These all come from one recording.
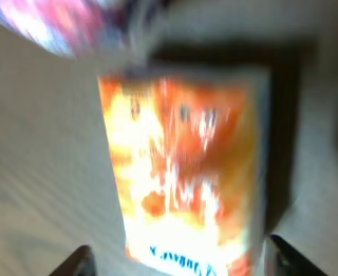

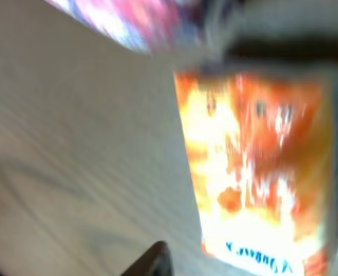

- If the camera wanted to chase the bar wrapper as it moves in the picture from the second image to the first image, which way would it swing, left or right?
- Left.
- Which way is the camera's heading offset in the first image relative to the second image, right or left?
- Right.
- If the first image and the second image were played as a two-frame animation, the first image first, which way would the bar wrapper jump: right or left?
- Right.
